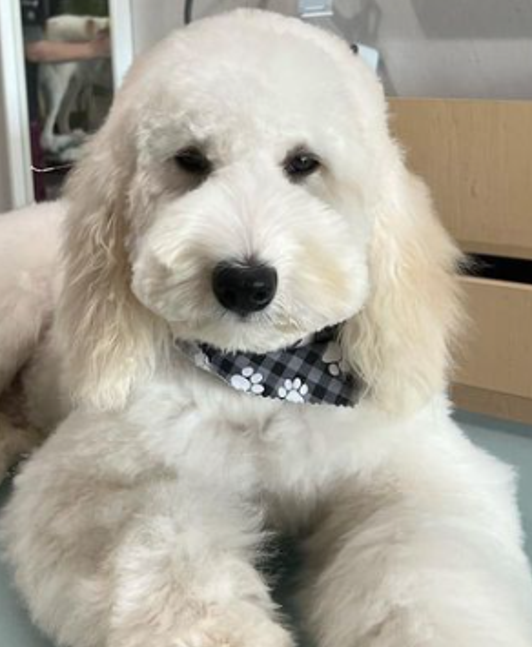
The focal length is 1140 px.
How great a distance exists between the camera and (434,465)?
35.5 inches

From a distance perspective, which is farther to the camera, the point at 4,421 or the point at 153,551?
the point at 4,421

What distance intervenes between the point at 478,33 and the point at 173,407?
5.17 feet

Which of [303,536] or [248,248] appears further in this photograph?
[303,536]

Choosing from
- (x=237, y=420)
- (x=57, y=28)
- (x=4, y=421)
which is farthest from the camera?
(x=57, y=28)

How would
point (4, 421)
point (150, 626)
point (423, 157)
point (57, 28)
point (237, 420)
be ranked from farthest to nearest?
point (57, 28), point (423, 157), point (4, 421), point (237, 420), point (150, 626)

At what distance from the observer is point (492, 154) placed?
1.84 metres

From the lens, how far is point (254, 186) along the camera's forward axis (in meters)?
0.79

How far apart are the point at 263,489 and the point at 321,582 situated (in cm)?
9

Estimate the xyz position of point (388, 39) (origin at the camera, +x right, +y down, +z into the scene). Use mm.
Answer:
(257, -595, 2360)

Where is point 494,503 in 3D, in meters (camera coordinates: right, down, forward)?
(0.18, 0.14, 0.90)

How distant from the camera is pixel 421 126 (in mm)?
1897

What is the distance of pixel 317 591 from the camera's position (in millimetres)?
830

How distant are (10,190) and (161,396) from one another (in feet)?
7.66

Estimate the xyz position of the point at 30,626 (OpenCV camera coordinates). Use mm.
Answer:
(-176, 224, 860)

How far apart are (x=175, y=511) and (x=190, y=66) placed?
32 centimetres

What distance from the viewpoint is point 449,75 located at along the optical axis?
2.30 m

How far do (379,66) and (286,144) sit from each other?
5.35 ft

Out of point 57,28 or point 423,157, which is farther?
point 57,28

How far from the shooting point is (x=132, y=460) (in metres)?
0.87

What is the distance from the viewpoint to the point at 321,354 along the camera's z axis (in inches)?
34.6

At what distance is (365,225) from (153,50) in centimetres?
21

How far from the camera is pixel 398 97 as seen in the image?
2108mm
